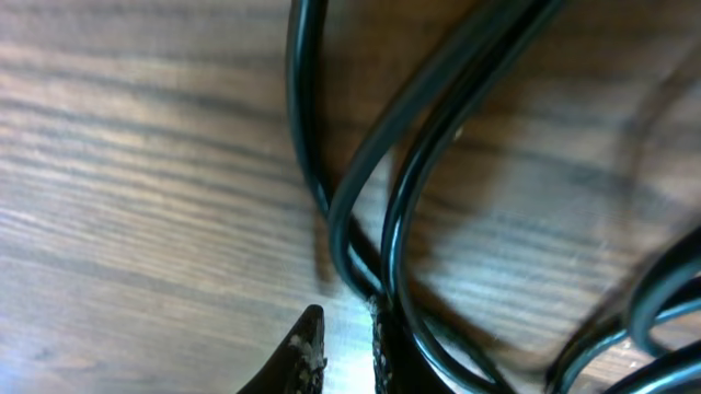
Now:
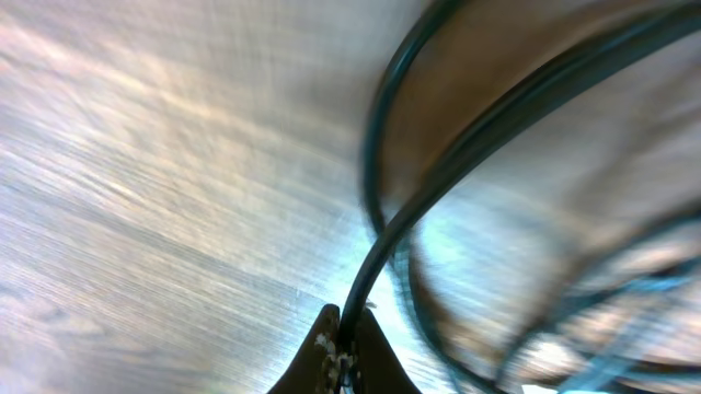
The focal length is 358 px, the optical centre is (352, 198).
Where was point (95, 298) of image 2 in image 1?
[71, 335]
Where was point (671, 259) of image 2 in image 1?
out of view
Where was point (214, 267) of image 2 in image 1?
[173, 292]
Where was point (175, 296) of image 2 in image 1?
[147, 325]
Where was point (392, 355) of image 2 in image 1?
on the gripper
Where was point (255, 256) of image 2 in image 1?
[214, 274]
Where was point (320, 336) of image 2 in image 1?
on the gripper
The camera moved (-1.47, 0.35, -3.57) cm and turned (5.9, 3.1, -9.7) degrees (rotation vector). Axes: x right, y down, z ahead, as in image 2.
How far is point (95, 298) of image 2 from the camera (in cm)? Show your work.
Same point in image 1: (71, 335)
Lens distortion: small
Corrected for the turn = (71, 335) rotated by (-5.9, -3.1, 9.7) degrees = (1, 330)
Shift in x = 1 - 95 = -94 px
Pixels from centre = 1 - 352 = -351 px
Depth = (focal length * move right - pixels from centre * move ahead) / shift = (358 * (-1.47) - (-351) * (-3.57)) / (-94) = (-526.26 - 1253.07) / (-94) = -1779.33 / (-94) = 18.9 cm
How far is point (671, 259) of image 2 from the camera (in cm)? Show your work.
Same point in image 1: out of view, so can't triangulate
Estimated depth ≈ 9.8 cm
